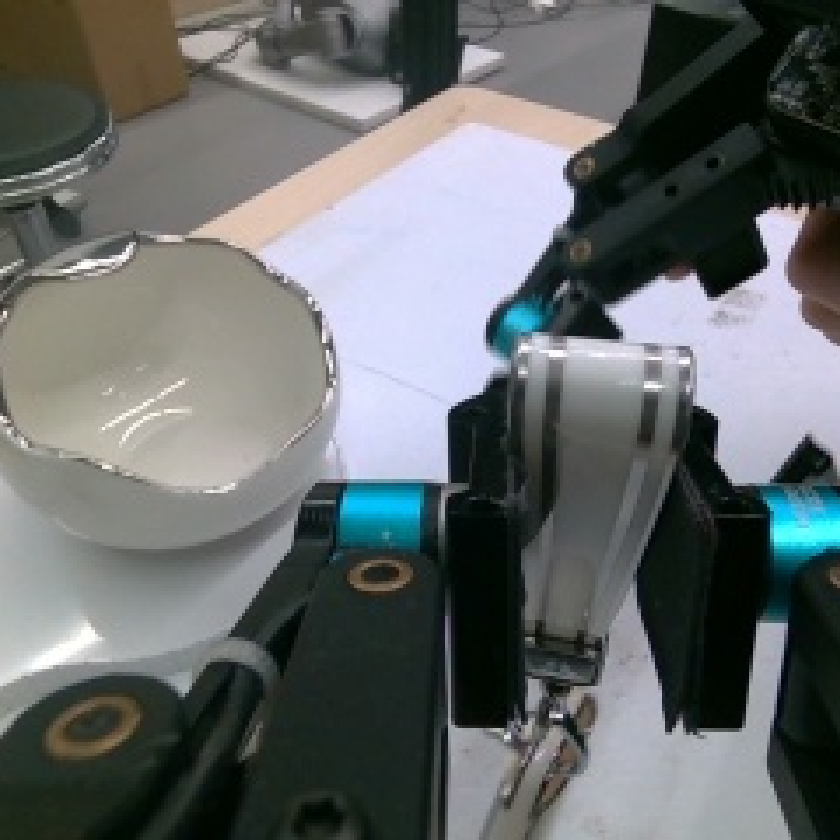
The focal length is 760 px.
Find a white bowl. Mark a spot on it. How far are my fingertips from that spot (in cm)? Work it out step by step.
Where the fingertips would meet: pixel (566, 470), depth ≈ 11.4 cm
White bowl: pixel (152, 386), depth ≈ 34.8 cm
Forward = object depth − fingertip depth = 34.8 − 11.4 = 23.4 cm
Right of the fingertips ≈ -17.0 cm
Down from the fingertips ≈ -2.3 cm
Straight-line distance = √(forward² + right² + down²) = √(23.4² + (-17.0)² + (-2.3)²) = 29.0 cm
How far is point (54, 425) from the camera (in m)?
0.307
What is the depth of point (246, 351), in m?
0.351
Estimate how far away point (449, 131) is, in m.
0.712
